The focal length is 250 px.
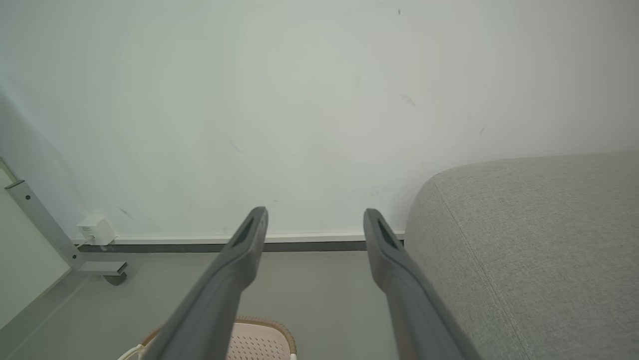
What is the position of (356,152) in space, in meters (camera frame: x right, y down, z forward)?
(0.092, -0.114, 0.587)

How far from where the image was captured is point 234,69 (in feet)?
1.713

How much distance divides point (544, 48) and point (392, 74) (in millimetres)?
282

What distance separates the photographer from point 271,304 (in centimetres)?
64.1

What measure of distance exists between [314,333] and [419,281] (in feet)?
1.854

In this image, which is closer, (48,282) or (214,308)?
(214,308)

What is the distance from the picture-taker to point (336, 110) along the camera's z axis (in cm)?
54.0

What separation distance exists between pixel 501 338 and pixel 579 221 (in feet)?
0.529

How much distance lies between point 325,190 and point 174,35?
483 millimetres

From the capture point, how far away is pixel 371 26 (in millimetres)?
449

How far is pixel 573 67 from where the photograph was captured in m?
0.431

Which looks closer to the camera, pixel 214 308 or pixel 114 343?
pixel 214 308

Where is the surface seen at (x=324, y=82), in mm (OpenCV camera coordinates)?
(13, -248, 513)

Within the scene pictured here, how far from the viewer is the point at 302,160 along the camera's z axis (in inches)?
24.29

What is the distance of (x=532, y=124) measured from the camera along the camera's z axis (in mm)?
498

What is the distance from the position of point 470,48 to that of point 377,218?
0.526 meters

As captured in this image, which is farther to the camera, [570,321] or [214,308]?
[570,321]

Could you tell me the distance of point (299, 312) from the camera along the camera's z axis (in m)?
0.607

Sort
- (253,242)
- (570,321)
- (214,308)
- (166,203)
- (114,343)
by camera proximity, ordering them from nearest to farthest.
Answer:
(214,308)
(253,242)
(570,321)
(114,343)
(166,203)

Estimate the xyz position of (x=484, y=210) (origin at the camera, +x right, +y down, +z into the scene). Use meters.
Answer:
(0.221, 0.014, 0.315)

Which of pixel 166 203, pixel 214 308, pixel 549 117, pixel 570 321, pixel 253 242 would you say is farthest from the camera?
pixel 166 203

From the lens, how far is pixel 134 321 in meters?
0.646

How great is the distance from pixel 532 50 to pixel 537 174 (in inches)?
10.85
